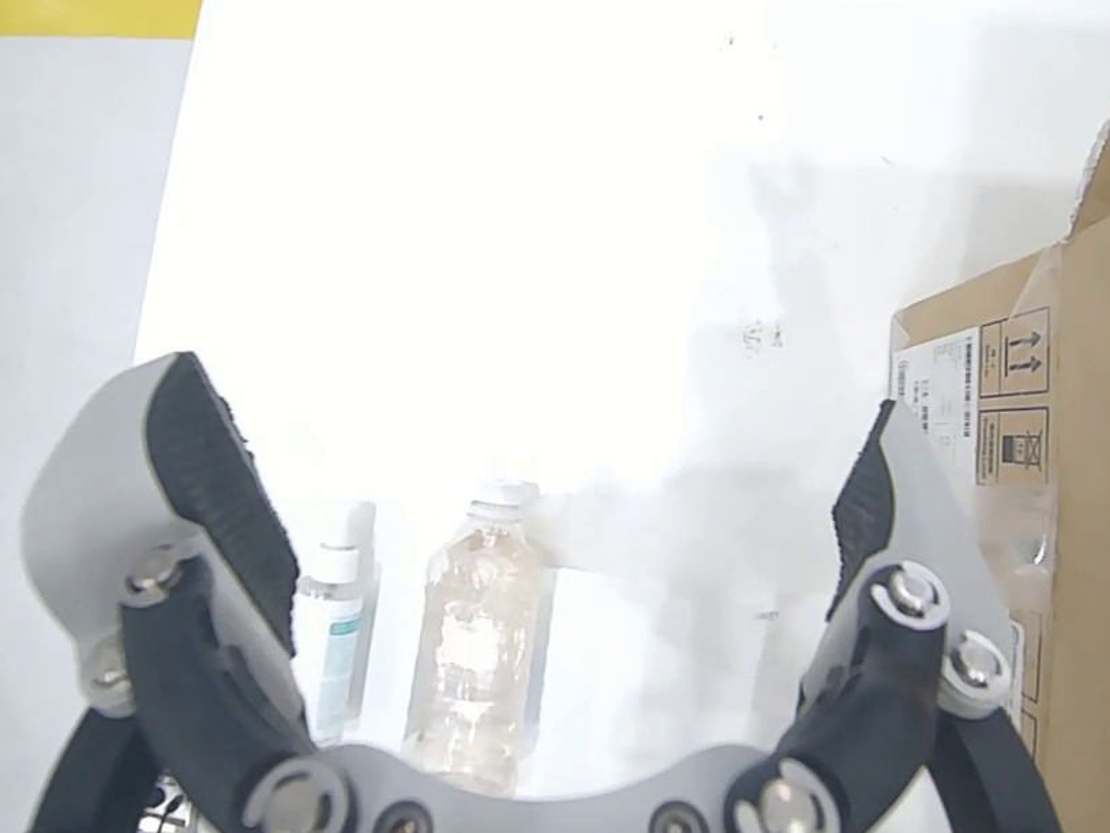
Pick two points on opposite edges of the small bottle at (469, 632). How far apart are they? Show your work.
Actual size ≈ 6.3 cm
Endpoints: (424, 626), (534, 642)
Size in pixels = √((534 − 424)² + (642 − 626)²) = 111 px
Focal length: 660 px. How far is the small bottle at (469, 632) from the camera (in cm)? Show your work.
Distance = focal length × actual size ÷ size in pixels = 660 × 6.3 ÷ 111 = 37.5 cm
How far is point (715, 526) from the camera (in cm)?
39.4
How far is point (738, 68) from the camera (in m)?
0.417
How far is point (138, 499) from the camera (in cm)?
8.6
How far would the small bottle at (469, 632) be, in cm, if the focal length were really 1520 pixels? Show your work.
Distance = focal length × actual size ÷ size in pixels = 1520 × 6.3 ÷ 111 = 86.3 cm
